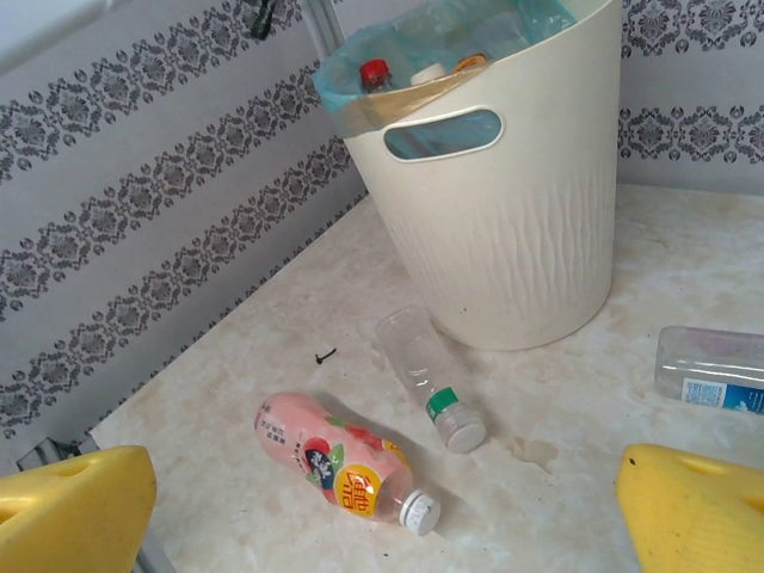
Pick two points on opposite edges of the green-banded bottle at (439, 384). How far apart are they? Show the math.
Actual span ≈ 16.3 cm
Edge pixels: (393, 314), (479, 444)
Span in the image = sqrt((479 - 393)^2 + (444 - 314)^2) = 156 px
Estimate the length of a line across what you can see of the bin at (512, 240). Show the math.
Actual span ≈ 21.9 cm
Edge pixels: (361, 175), (615, 175)
Span in the image = 615 - 361 = 254 px
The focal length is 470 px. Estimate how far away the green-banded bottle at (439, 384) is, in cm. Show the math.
Distance = focal length * actual span / span in the image = 470 * 16.3 / 156 = 49.1 cm
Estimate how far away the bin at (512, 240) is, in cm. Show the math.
Distance = focal length * actual span / span in the image = 470 * 21.9 / 254 = 40.5 cm
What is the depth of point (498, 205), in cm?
35.9
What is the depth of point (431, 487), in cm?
41.9
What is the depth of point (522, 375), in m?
0.476
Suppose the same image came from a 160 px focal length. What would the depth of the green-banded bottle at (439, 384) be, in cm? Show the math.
Distance = focal length * actual span / span in the image = 160 * 16.3 / 156 = 16.7 cm
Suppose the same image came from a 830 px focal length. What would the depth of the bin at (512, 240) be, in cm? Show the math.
Distance = focal length * actual span / span in the image = 830 * 21.9 / 254 = 71.6 cm
